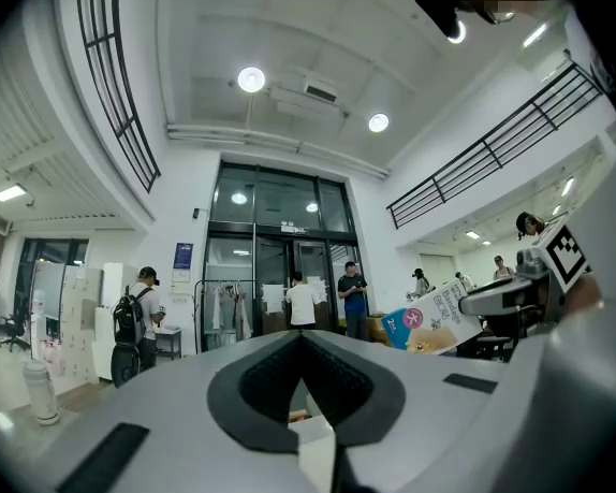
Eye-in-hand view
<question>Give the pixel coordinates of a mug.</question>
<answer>not in frame</answer>
